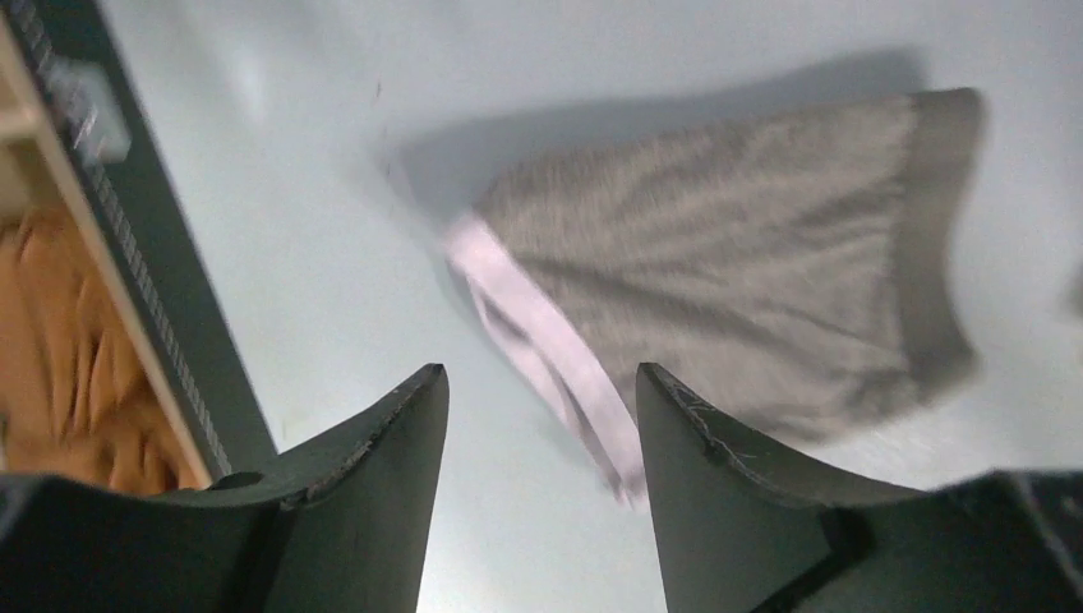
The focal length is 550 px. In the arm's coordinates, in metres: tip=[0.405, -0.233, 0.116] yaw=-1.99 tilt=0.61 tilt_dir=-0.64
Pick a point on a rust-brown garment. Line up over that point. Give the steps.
Rust-brown garment: pixel (88, 428)
Spot straight below the gripper: (510, 296)
Error right in the image ≈ -0.149 m
Error up in the image ≈ -0.030 m
Image right, in the arm's axes = (cos(yaw), sin(yaw)) = (cos(-1.99), sin(-1.99)) = (-0.407, -0.913)
Image up, in the arm's axes = (-sin(yaw), cos(yaw)) = (0.913, -0.407)
Move = error right × image right + error up × image up = -0.149 × (-0.407, -0.913) + (-0.030) × (0.913, -0.407) = (0.033, 0.148) m
Target = tip + move = (0.405, -0.233) + (0.033, 0.148) = (0.438, -0.085) m
Distance to move = √(0.033² + 0.148²) = 0.152 m
Lined up to begin with (within 0.02 m)? 0.152 ≥ 0.02, so no
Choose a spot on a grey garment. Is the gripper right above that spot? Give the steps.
Grey garment: pixel (705, 242)
Spot straight below the gripper: (510, 296)
Error right in the image ≈ 0.094 m
Error up in the image ≈ 0.018 m
Image right, in the arm's axes = (cos(yaw), sin(yaw)) = (cos(-1.99), sin(-1.99)) = (-0.407, -0.913)
Image up, in the arm's axes = (-sin(yaw), cos(yaw)) = (0.913, -0.407)
Move = error right × image right + error up × image up = 0.094 × (-0.407, -0.913) + 0.018 × (0.913, -0.407) = (-0.022, -0.093) m
Target = tip + move = (0.405, -0.233) + (-0.022, -0.093) = (0.383, -0.326) m
Distance to move = √((-0.022)² + (-0.093)²) = 0.096 m
Lined up (within 0.02 m)? 0.096 ≥ 0.02, so no
